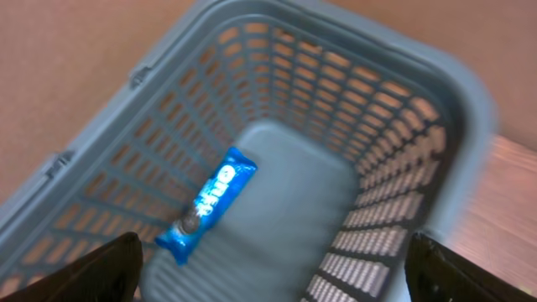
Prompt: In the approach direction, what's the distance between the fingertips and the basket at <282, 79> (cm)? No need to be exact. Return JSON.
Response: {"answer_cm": 32}

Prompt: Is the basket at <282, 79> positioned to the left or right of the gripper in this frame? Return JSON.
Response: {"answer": "right"}

